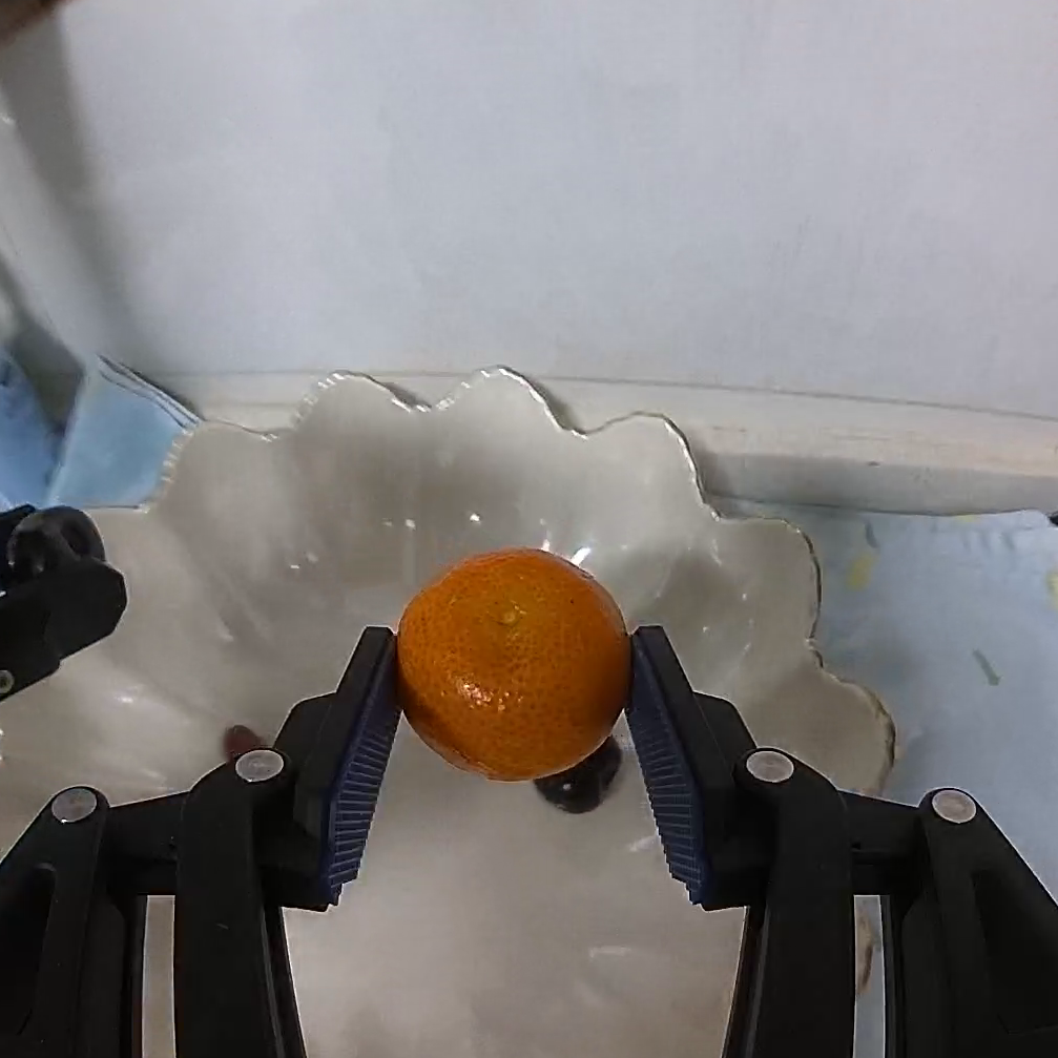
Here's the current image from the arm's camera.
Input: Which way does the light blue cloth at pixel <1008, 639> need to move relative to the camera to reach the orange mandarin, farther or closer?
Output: Closer
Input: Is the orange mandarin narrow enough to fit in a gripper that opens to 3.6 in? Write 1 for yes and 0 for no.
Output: 1
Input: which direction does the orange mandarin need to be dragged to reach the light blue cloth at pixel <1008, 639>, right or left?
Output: Right
